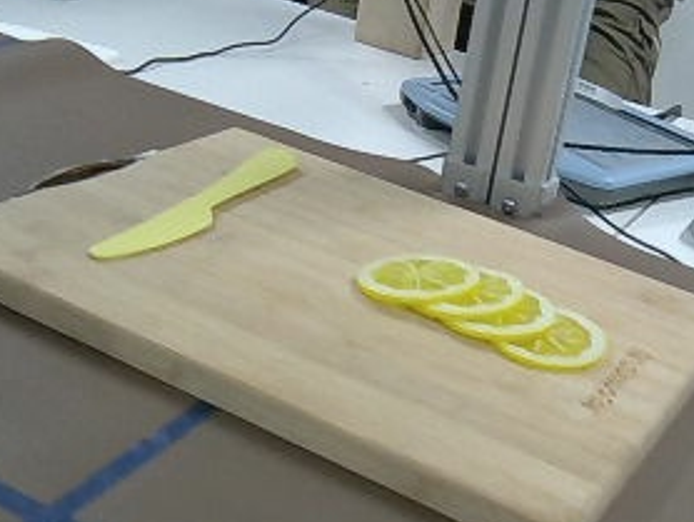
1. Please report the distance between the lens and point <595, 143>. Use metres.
1.102 metres
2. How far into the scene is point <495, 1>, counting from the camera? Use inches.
25.7 inches
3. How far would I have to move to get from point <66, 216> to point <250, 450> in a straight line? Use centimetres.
18.8 centimetres
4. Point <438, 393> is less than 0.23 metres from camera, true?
no
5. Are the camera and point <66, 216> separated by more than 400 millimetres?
yes
